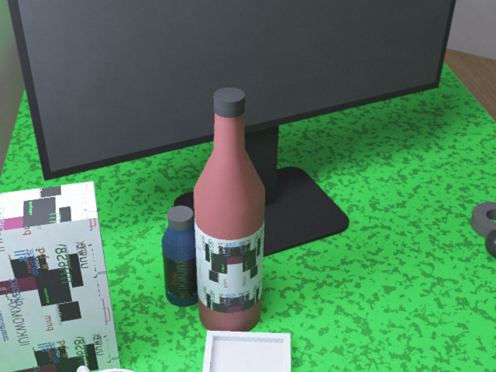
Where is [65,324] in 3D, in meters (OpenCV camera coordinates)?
(-0.188, 0.142, 0.688)

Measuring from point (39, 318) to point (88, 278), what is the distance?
0.070 metres

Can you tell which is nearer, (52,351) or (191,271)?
(52,351)

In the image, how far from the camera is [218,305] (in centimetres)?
76.1

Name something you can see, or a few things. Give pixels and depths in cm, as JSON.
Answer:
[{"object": "bottle", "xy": [180, 257], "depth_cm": 77.9}]

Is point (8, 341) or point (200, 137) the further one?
point (200, 137)

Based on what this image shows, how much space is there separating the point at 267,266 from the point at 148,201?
0.225m

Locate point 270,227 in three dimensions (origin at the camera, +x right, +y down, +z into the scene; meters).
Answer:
(0.032, 0.058, 0.939)

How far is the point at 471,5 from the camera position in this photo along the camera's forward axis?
3.129 meters

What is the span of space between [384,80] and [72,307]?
0.522m

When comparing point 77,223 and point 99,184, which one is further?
point 99,184

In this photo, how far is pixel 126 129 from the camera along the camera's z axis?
0.794 metres

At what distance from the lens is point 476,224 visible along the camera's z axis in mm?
946

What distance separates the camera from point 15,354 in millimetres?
695

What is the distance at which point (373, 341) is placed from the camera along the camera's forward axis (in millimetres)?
787

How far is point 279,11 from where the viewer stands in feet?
2.613

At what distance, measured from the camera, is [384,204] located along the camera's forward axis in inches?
39.47

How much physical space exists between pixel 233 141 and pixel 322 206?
0.352 metres
